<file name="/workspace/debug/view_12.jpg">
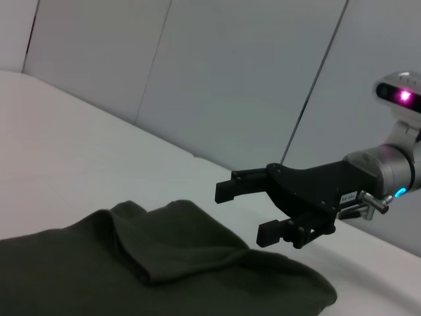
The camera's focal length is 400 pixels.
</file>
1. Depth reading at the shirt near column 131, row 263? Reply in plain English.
Roughly 38.1 cm from the viewpoint.
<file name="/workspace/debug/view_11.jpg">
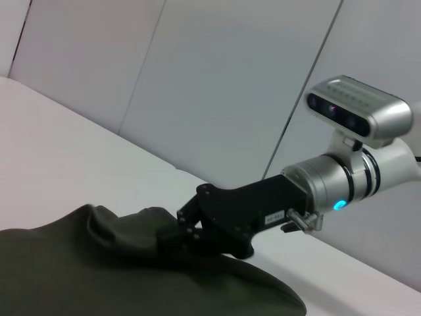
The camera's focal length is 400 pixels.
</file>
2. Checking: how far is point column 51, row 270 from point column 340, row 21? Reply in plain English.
About 69.0 cm, straight-line.
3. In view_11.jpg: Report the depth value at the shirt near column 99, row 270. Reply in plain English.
Somewhere near 38.9 cm.
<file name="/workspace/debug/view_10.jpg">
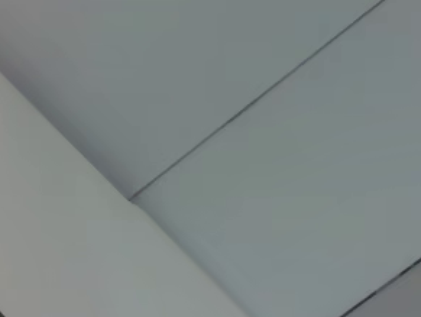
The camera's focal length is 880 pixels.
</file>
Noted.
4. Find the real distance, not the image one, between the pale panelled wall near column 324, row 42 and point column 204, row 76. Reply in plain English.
Roughly 14.7 cm in a straight line.
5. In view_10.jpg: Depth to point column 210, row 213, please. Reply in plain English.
I'd estimate 112.2 cm.
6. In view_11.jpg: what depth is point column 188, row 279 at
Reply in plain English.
I'd say 41.6 cm.
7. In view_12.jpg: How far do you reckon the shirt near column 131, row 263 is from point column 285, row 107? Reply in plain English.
Best guess: 55.7 cm.
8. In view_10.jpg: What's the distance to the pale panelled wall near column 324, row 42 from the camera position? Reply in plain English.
104.2 cm or so.
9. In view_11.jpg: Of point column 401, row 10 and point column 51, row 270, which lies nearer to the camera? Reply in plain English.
It's point column 51, row 270.
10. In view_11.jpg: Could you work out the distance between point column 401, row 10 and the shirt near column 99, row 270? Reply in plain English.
Around 69.8 cm, point to point.
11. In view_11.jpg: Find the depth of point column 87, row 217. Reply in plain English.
44.8 cm or so.
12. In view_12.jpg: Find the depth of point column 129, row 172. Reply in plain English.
Depth: 64.5 cm.
